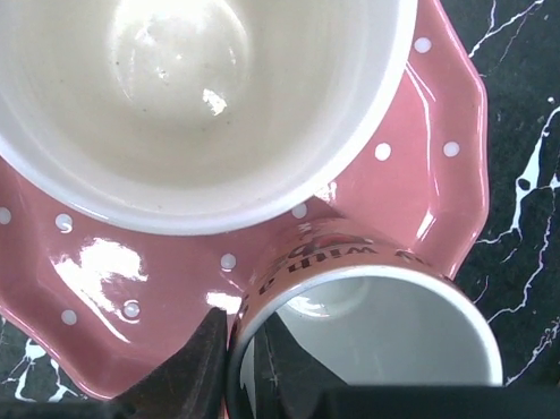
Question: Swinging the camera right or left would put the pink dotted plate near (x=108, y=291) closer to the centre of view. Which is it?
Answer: left

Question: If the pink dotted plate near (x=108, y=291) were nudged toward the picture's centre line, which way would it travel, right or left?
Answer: right

